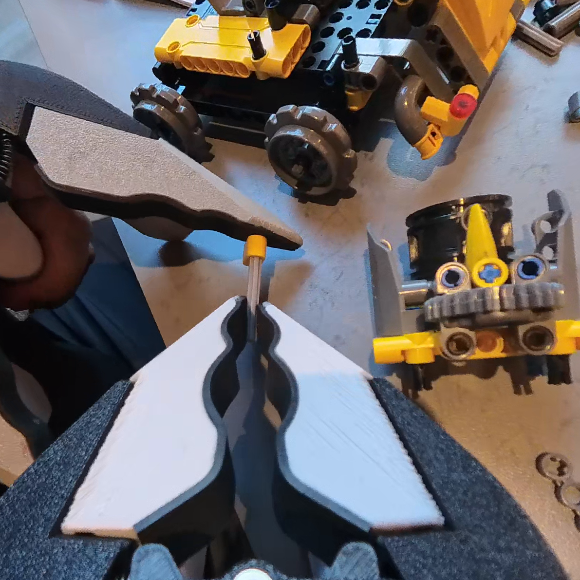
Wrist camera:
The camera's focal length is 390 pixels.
far object the flat dark link seen at (575,495) vs the yellow bush seen at (254,252) ... yellow bush
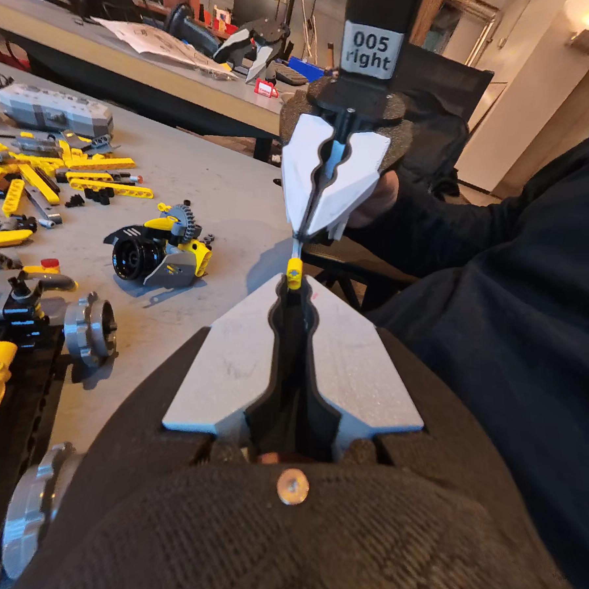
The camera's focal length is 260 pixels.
far object the grey table seen at (219,198) vs the small yellow connector seen at (294,272) ... grey table
